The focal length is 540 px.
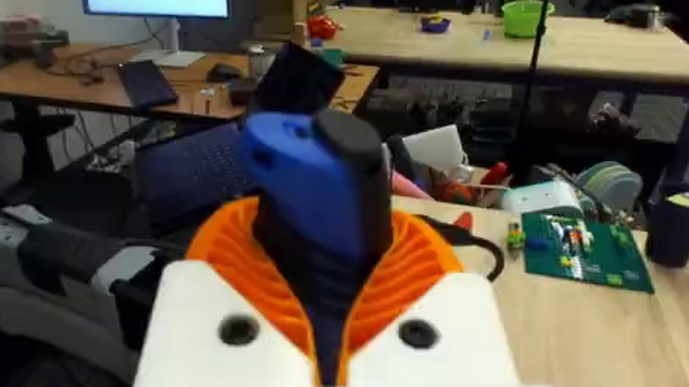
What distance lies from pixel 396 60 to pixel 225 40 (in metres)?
0.707

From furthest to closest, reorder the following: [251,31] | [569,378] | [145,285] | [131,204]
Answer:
[251,31] > [131,204] > [569,378] > [145,285]

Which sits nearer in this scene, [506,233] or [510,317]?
[510,317]

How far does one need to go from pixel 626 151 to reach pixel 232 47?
62.06 inches

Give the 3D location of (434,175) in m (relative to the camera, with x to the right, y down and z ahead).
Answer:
(0.187, -0.039, 1.142)

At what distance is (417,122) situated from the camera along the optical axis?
2.734 metres

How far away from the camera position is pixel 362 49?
7.090 feet

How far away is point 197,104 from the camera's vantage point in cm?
157.7

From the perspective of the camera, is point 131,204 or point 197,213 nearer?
point 197,213

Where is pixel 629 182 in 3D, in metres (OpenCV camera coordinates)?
(0.584, -0.023, 1.151)

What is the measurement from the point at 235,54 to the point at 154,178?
1.282 metres

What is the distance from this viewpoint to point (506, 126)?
8.626ft

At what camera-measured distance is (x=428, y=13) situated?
2725 millimetres

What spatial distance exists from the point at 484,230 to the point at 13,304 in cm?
66.9

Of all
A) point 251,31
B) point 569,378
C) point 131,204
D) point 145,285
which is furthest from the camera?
point 251,31

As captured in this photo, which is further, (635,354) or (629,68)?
(629,68)

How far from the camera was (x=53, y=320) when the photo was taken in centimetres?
47.1

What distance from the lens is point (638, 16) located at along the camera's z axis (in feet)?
8.504

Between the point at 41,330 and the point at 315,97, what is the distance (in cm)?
67.9

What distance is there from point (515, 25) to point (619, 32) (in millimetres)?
511

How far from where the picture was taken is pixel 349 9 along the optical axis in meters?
2.845

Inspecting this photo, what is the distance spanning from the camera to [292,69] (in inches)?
44.34

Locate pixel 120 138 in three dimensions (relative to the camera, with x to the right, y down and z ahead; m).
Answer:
(-1.227, -0.302, 2.897)
